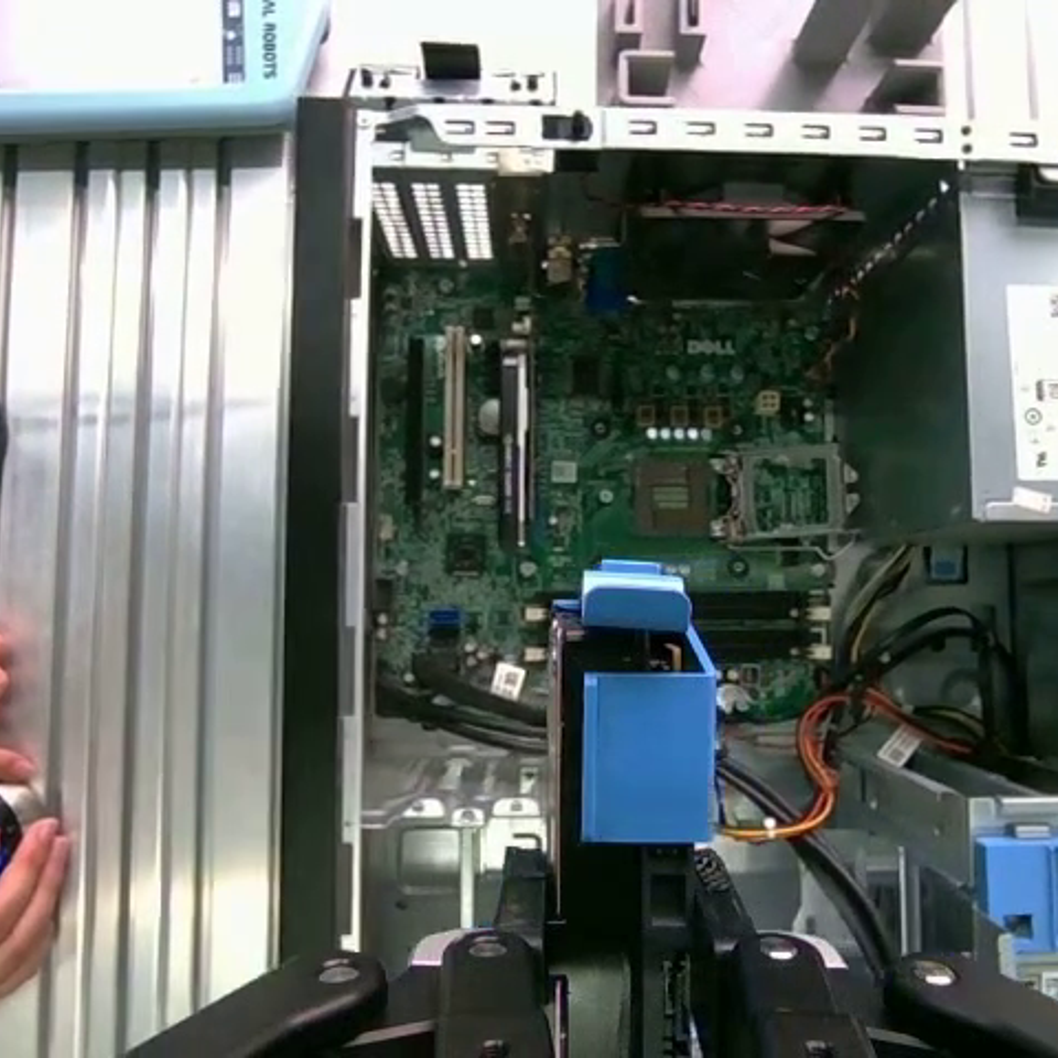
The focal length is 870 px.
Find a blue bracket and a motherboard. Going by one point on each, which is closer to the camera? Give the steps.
Blue bracket: at (646, 739), depth ≈ 12.9 cm
Motherboard: at (558, 430), depth ≈ 47.4 cm
Comparison: 12.9 < 47.4
Closer: blue bracket
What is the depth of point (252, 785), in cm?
46.7
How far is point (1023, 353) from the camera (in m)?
0.342
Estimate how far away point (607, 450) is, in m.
0.474
